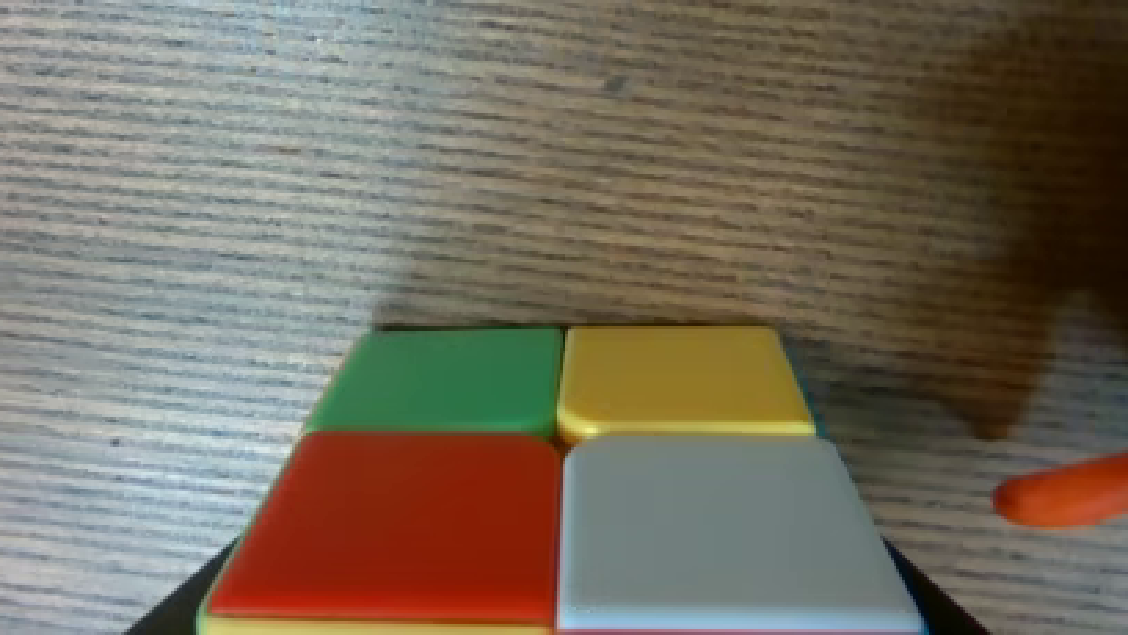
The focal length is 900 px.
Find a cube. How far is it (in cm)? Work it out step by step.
Position in the image: (655, 379)
Opposite edges: (561, 383), (795, 383)
Span in the image = 795 - 561 = 234 px
Real span ≈ 2.3 cm
Distance from the camera = focal length × real span / span in the image = 900 × 2.3 / 234 = 8.8 cm
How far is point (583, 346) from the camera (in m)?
0.100
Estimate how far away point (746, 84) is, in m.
0.099
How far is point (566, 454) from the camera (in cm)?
7.7
